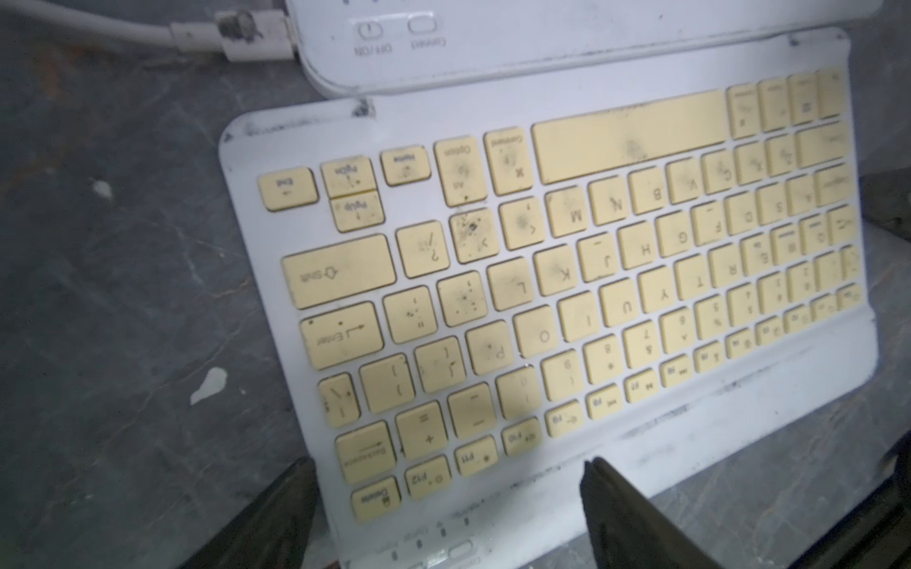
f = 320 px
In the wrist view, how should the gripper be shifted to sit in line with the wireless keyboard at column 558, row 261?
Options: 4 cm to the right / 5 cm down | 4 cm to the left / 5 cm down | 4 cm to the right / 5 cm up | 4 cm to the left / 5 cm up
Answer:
4 cm to the right / 5 cm up
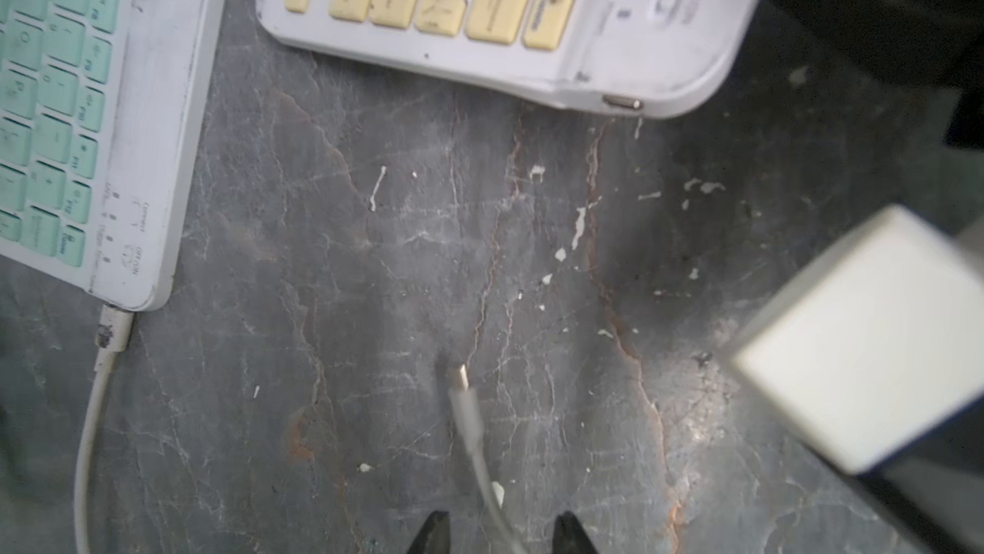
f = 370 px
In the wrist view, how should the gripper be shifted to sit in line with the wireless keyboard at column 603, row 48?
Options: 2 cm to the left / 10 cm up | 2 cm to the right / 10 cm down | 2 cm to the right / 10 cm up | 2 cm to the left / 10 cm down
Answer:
2 cm to the right / 10 cm up
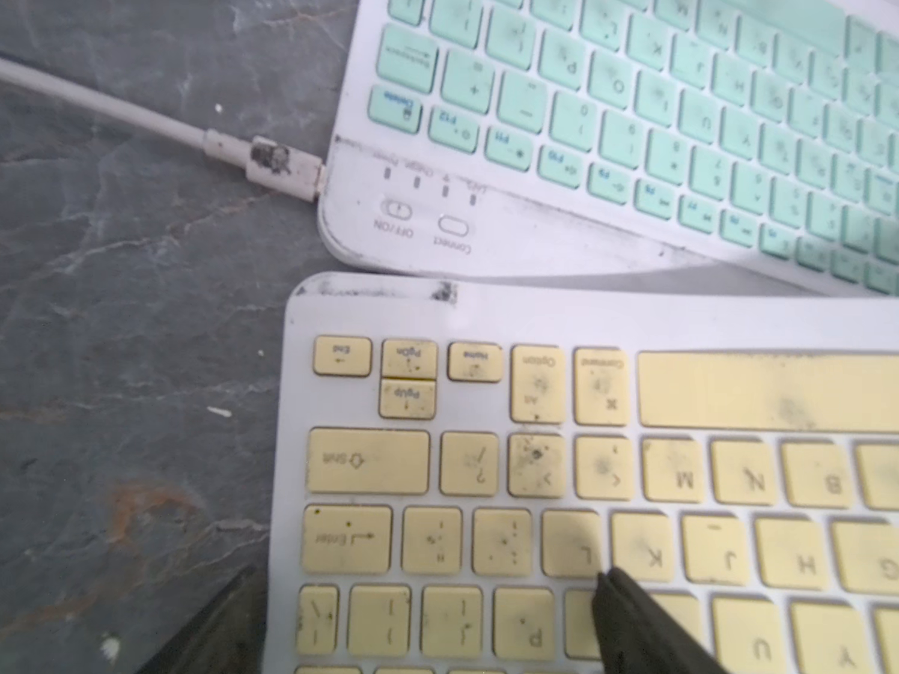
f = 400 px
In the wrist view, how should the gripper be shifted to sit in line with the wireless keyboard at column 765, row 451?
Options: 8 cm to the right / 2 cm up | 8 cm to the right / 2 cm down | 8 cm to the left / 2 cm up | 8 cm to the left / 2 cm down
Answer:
8 cm to the right / 2 cm up
